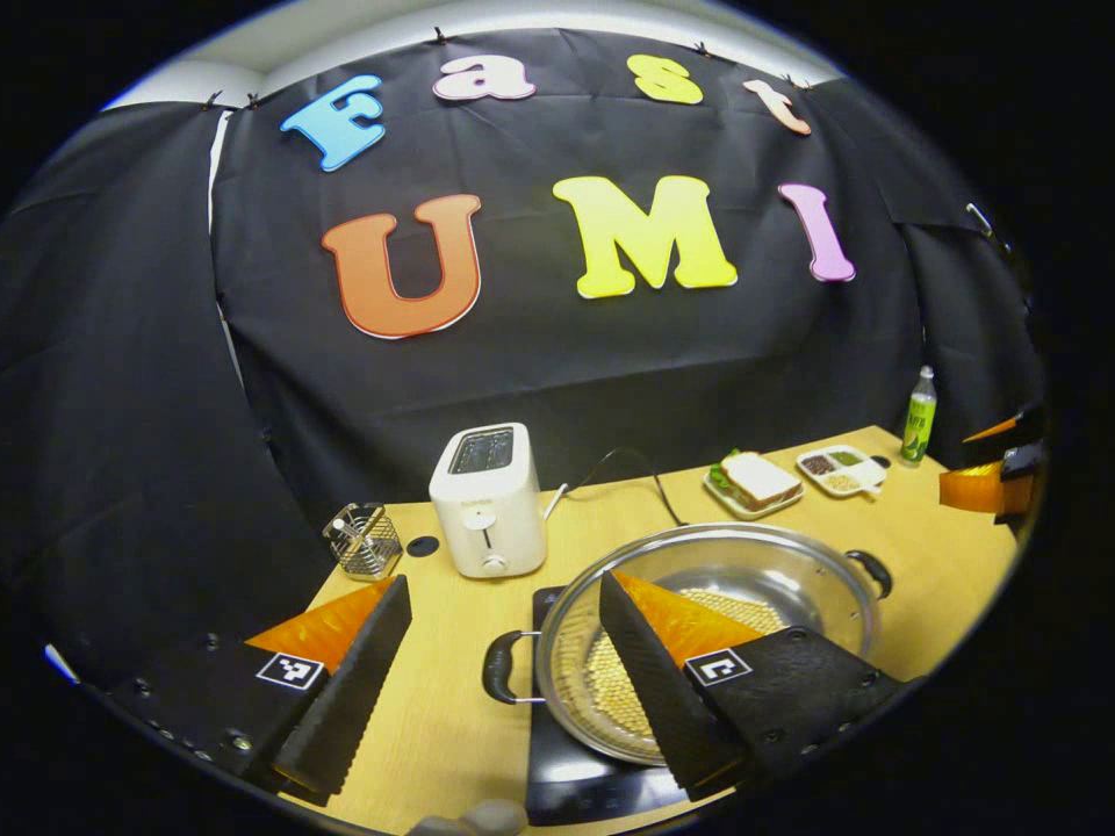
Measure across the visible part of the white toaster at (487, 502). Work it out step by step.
Actual size: about 11.7 cm
Edge pixels: (437, 513), (538, 493)
Size in pixels = sqrt((538 - 437)^2 + (513 - 493)^2) = 103 px
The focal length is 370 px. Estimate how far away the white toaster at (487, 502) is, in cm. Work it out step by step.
Distance from the camera = focal length * actual size / size in pixels = 370 * 11.7 / 103 = 42.0 cm
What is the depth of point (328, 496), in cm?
72.2
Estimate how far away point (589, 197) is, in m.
0.542
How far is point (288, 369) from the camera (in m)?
0.635
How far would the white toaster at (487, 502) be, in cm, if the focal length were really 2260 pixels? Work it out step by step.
Distance from the camera = focal length * actual size / size in pixels = 2260 * 11.7 / 103 = 256.7 cm
